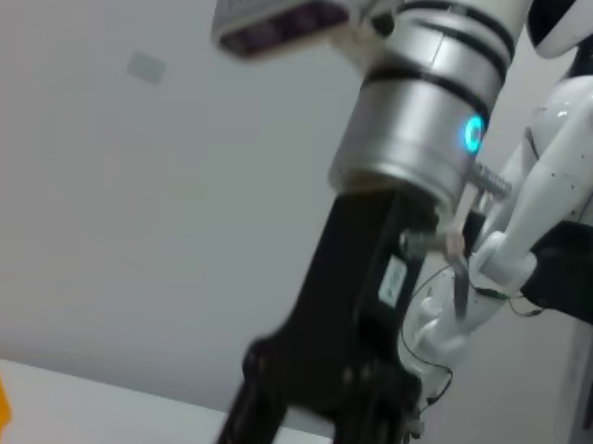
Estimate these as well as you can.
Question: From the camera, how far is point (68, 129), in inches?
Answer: about 32.7 inches

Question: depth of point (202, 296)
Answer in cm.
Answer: about 83.7 centimetres

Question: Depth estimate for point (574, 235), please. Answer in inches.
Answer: about 78.6 inches

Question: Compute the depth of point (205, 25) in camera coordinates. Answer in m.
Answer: about 0.819 metres

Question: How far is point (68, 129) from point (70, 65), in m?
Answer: about 0.053 metres

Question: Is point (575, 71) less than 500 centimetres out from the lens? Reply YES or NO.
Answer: YES

